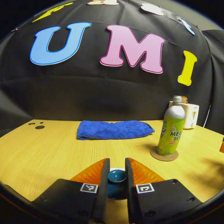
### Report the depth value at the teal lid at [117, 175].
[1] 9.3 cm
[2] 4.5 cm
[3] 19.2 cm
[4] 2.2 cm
1

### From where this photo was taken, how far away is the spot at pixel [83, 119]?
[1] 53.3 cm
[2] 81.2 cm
1

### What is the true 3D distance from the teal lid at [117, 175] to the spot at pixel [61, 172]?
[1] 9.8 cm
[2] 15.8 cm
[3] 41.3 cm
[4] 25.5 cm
2

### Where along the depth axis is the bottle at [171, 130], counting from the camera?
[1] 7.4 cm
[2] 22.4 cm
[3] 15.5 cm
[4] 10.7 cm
2

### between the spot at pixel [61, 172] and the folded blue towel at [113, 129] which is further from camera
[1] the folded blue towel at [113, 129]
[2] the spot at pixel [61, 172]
1

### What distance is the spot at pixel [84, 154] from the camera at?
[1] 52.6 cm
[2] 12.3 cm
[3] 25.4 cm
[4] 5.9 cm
3

